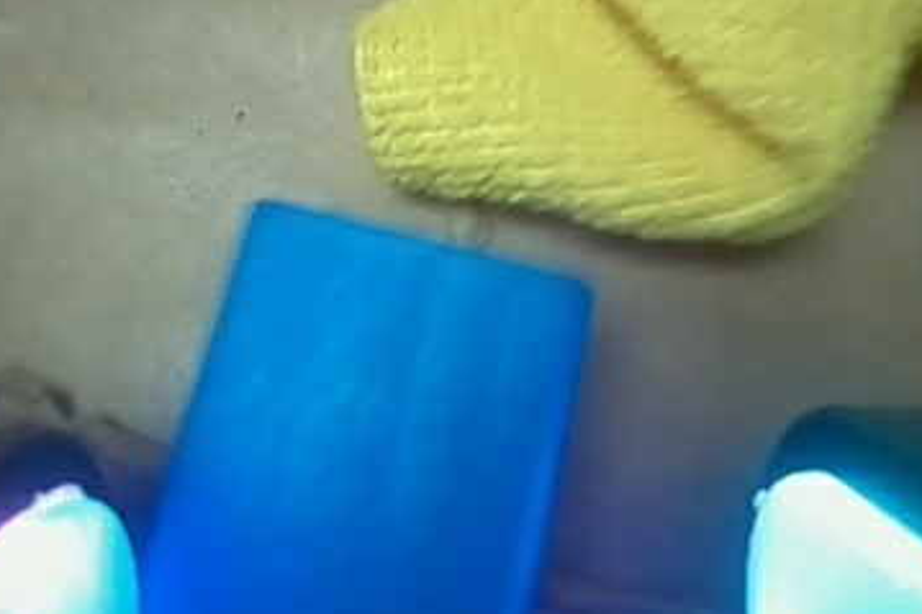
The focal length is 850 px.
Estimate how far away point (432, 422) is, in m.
0.065
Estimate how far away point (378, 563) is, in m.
0.062
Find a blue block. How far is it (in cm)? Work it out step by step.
Location: (350, 535)
Opposite edges: (166, 489), (541, 563)
Size in pixels = √((541 − 166)² + (563 − 489)²) = 382 px
Real size ≈ 2.9 cm
Distance from the camera = focal length × real size / size in pixels = 850 × 2.9 / 382 = 6.5 cm
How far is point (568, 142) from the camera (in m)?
0.081
